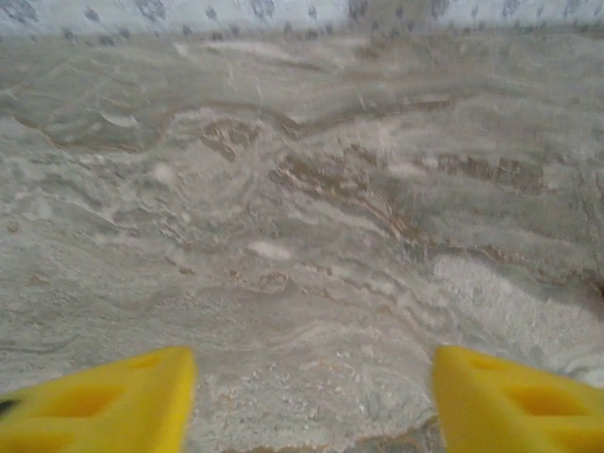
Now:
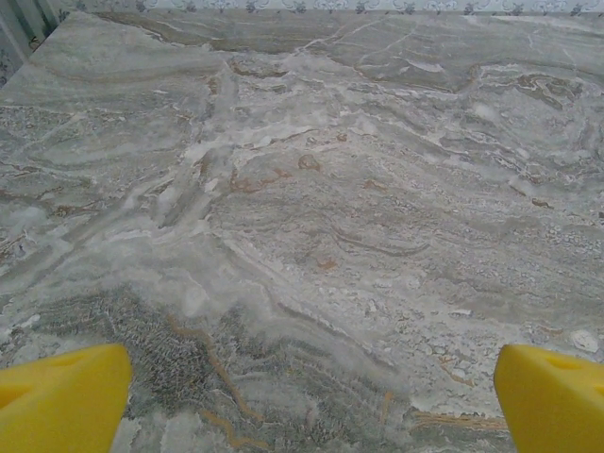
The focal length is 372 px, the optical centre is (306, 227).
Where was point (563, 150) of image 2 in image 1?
[221, 208]
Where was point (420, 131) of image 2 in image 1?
[96, 207]
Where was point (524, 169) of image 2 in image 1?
[182, 236]
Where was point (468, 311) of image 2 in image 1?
hidden
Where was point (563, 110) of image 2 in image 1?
[235, 161]
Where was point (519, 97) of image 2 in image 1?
[200, 150]
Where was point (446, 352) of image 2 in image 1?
hidden
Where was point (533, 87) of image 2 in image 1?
[216, 136]
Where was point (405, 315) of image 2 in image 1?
hidden
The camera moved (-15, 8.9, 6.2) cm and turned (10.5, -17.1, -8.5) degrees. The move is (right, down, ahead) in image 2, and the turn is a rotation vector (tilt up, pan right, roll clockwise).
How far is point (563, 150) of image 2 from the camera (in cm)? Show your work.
Same point in image 1: (221, 208)
Lens distortion: small
Corrected for the turn = (221, 208) rotated by (-10.5, 17.1, 8.5) degrees = (332, 272)
Disparity in x = 332 - 563 = -231 px
Pixels from centre = 332 - 306 = 26 px
Depth = (focal length * move right - pixels from centre * move ahead) / disparity = (372 * (-15) - 26 * 6.2) / (-231) = (-5580 - 161.2) / (-231) = -5741.2 / (-231) = 24.9 cm
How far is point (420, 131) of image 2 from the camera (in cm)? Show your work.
Same point in image 1: (96, 207)
Lens distortion: small
Corrected for the turn = (96, 207) rotated by (-10.5, 17.1, 8.5) degrees = (224, 254)
Disparity in x = 224 - 420 = -196 px
Pixels from centre = 224 - 306 = -82 px
Depth = (focal length * move right - pixels from centre * move ahead) / disparity = (372 * (-15) - (-82) * 6.2) / (-196) = (-5580 - (-508.4)) / (-196) = -5071.6 / (-196) = 25.9 cm
